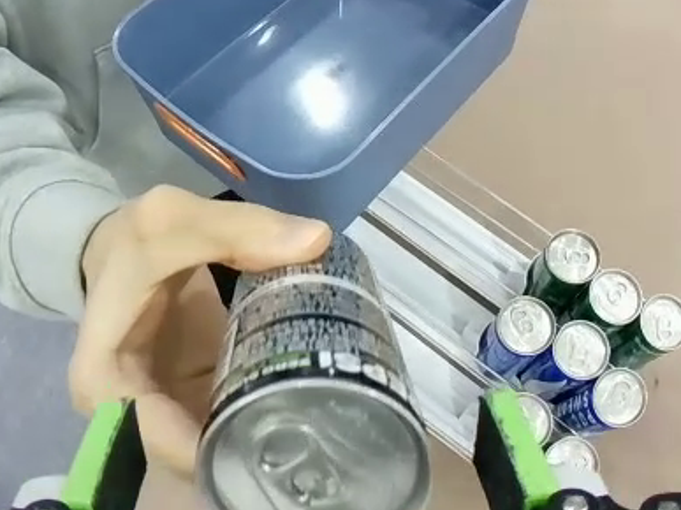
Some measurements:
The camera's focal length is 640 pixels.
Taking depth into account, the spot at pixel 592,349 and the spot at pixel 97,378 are 16 inches apart.
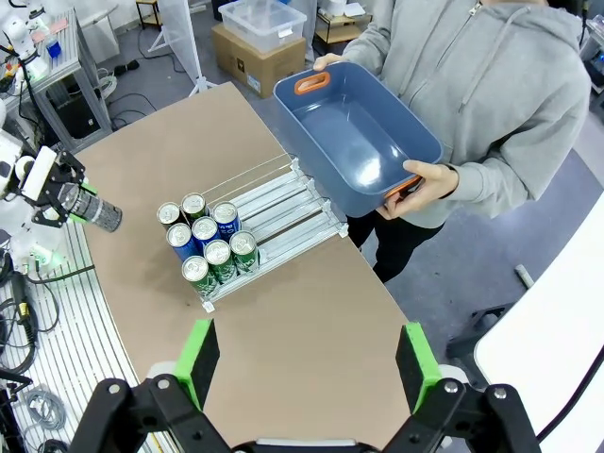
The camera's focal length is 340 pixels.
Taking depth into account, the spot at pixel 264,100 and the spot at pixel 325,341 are 75 inches apart.
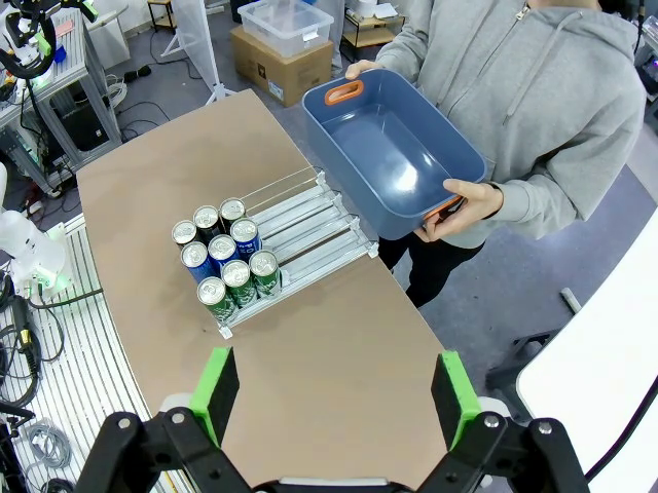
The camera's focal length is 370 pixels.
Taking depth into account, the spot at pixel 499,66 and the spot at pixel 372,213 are 13 inches apart.
